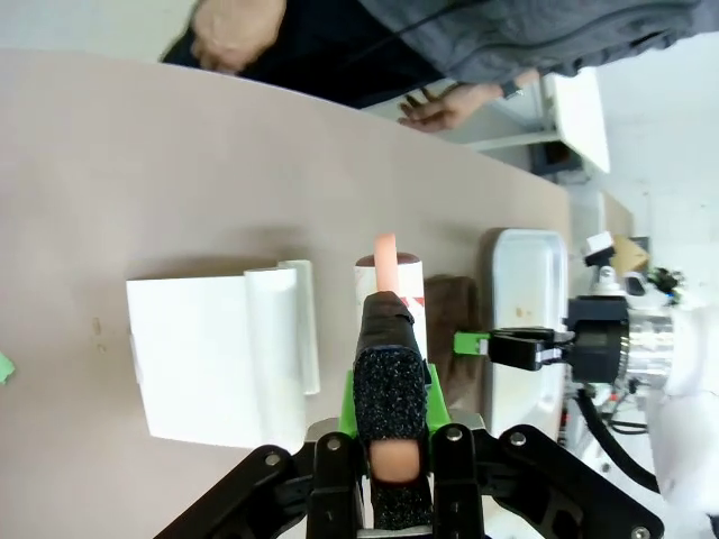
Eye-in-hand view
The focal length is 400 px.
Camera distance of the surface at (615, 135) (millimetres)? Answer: Approx. 3440 millimetres
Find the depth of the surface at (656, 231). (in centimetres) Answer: Approx. 326.8 centimetres
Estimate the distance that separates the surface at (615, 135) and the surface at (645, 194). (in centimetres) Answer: Approx. 69.5 centimetres
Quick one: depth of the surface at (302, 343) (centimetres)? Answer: Approx. 21.1 centimetres
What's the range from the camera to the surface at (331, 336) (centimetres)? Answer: Approx. 34.6 centimetres
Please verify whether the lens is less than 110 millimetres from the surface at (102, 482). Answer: No
